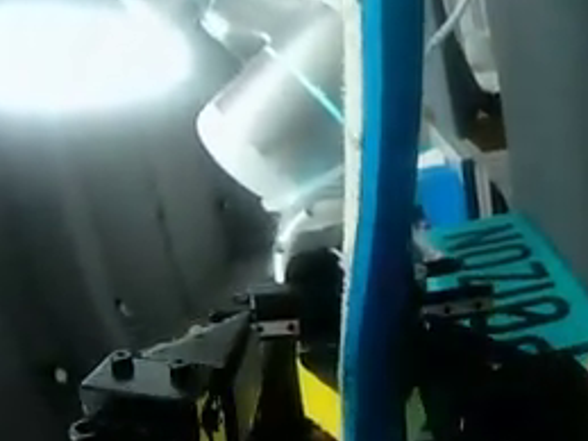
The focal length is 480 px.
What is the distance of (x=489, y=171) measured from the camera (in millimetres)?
1285

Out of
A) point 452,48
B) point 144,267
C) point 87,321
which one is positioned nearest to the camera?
point 452,48

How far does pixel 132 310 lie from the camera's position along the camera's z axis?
11.609 ft

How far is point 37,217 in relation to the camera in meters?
2.541

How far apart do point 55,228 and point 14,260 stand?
0.388 meters

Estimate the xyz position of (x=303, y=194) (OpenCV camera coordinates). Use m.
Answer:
(0.007, -0.020, 0.379)

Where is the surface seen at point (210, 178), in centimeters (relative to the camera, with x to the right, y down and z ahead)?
(-89.8, -43.4, 506.8)

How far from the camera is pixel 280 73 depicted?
0.357 meters

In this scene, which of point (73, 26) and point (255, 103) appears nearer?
point (255, 103)

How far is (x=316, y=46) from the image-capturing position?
1.153 feet

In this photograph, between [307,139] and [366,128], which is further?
[307,139]

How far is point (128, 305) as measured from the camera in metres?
3.503

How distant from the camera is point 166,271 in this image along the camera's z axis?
412.9 cm

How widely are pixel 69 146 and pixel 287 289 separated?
2986mm

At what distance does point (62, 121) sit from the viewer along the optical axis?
2.762m

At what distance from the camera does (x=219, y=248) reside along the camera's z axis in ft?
16.958

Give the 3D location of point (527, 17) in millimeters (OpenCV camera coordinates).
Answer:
(261, -223, 456)

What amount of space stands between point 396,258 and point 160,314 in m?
4.091

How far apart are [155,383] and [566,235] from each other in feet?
1.690

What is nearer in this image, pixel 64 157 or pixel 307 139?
pixel 307 139

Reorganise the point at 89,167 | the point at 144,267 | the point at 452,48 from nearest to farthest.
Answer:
the point at 452,48 < the point at 89,167 < the point at 144,267

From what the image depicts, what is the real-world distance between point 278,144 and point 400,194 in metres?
0.289

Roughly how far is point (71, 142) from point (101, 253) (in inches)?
29.93
